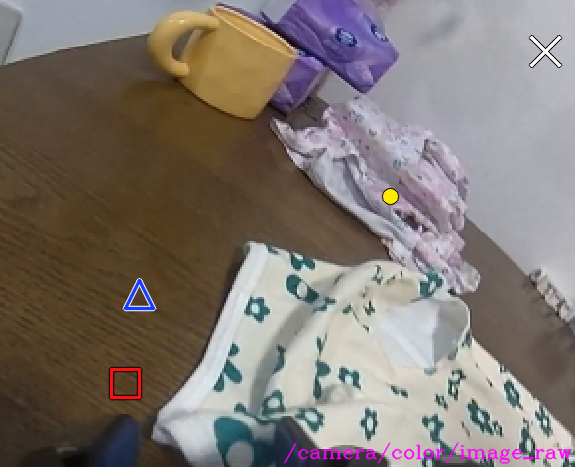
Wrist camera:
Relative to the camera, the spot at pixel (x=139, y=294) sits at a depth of 8.3in.
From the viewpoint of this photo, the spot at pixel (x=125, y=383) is 6.7in away.
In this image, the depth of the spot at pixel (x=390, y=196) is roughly 17.6in.
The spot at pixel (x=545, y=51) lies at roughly 26.2in from the camera.
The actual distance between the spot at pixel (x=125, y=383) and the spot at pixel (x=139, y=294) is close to 2.0in.
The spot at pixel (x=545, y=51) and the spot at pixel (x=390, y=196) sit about 18.3in from each other.
